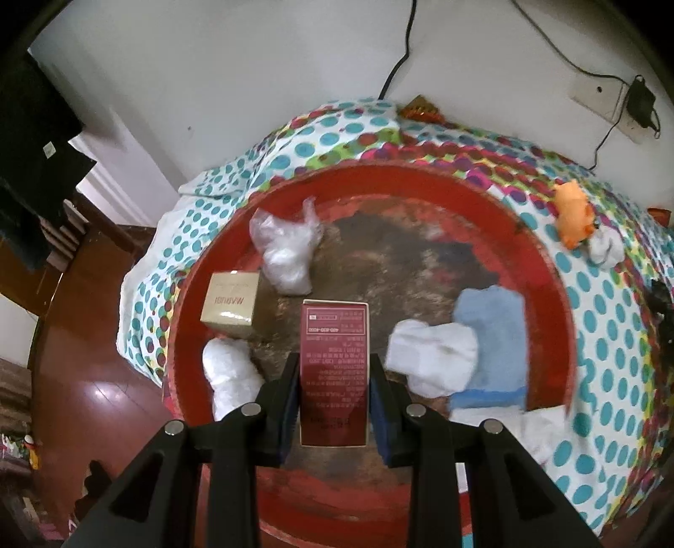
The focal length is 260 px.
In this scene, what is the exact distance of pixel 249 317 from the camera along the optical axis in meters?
0.172

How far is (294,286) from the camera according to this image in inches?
8.30

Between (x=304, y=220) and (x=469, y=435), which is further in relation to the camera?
(x=304, y=220)

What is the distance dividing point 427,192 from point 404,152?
8.8 centimetres

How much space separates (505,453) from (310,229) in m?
0.208

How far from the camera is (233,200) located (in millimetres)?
504

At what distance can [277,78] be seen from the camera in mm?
323

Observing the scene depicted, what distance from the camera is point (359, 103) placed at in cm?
31.3

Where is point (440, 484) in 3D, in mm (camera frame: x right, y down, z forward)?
(25, 45, 44)

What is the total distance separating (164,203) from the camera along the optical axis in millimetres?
834

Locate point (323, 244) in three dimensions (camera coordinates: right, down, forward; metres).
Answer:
(-0.008, -0.044, 0.242)

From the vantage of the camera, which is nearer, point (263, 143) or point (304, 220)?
point (304, 220)

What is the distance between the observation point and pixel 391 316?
20.3 centimetres

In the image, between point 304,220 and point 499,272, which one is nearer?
point 499,272

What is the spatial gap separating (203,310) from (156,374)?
0.941 ft

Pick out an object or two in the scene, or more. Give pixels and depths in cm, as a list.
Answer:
- maroon box (333,373): 10.2 cm

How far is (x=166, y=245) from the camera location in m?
0.494

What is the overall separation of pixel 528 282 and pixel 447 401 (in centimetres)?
12.8
